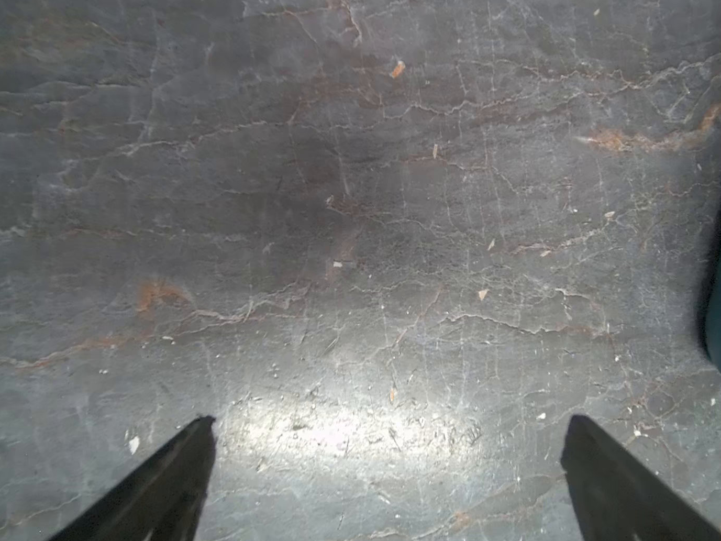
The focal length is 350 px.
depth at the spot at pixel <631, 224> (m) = 0.193
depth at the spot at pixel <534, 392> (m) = 0.192
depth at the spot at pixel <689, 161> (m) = 0.197
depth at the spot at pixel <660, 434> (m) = 0.213
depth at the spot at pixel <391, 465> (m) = 0.180
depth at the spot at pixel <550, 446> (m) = 0.198
